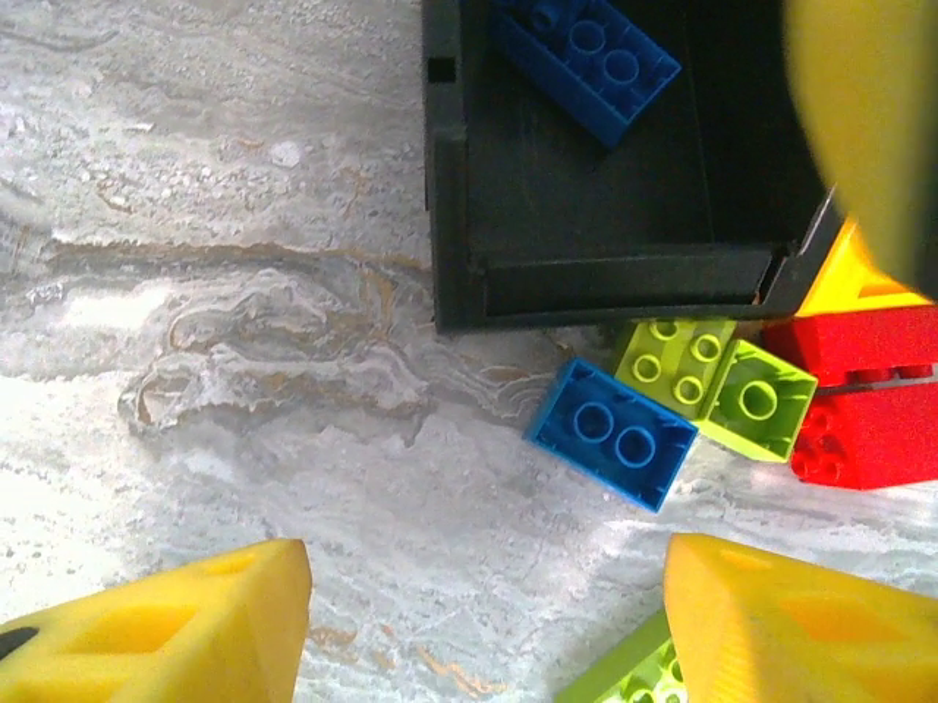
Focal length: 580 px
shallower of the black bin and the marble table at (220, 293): the black bin
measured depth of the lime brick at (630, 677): 0.181 m
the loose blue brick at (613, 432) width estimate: 0.031 m
